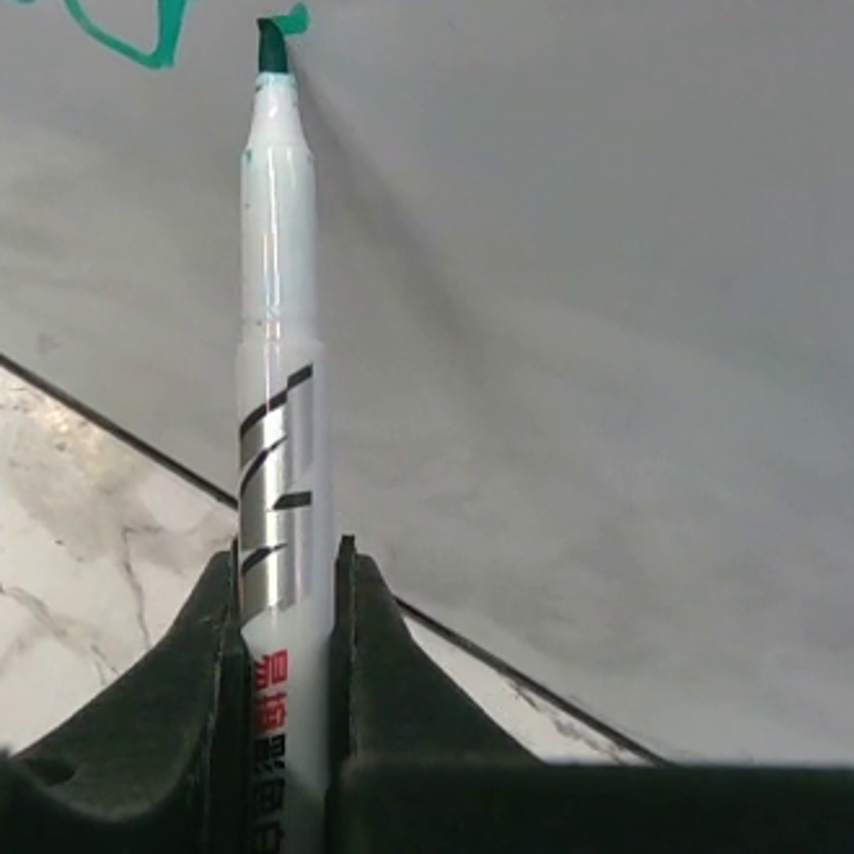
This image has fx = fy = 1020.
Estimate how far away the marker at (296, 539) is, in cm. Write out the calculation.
Physical size ≈ 1.0 cm
Edge pixels: (239, 539), (335, 539)
Size in pixels = 335 − 239 = 96 px
Depth = focal length × physical size / size in pixels = 1020 × 1.0 / 96 = 10.6 cm
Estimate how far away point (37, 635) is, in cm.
28.4
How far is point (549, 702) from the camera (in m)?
0.27
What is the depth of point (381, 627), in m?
0.11
